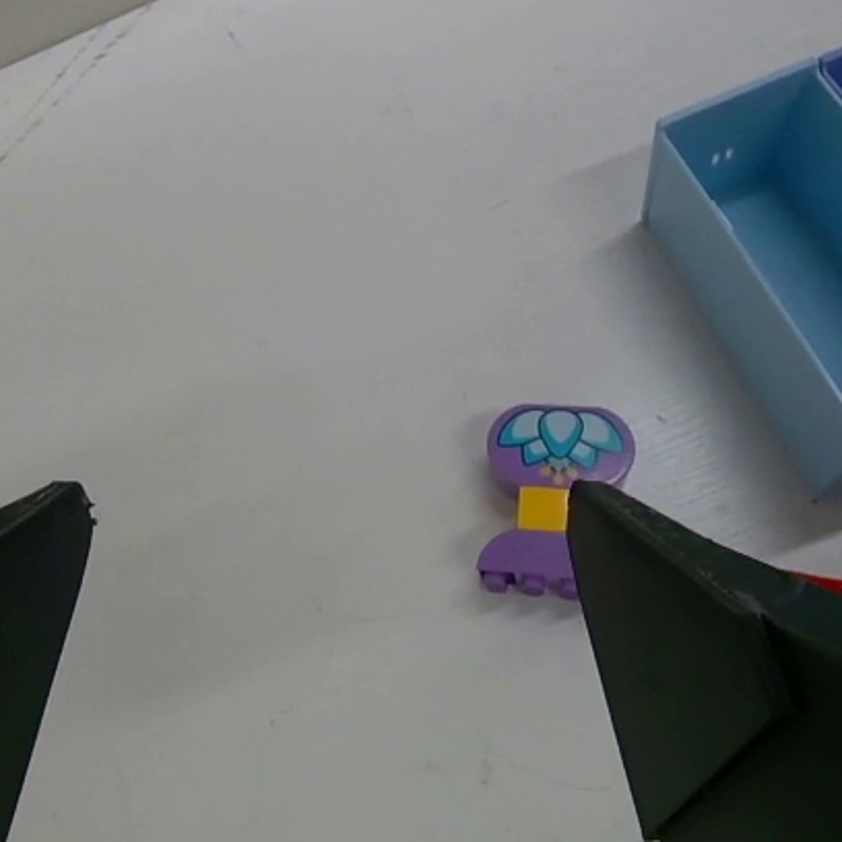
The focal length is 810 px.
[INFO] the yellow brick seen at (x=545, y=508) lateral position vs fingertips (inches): right: 3
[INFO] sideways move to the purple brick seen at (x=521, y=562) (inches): right: 3
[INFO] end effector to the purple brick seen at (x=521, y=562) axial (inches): 3
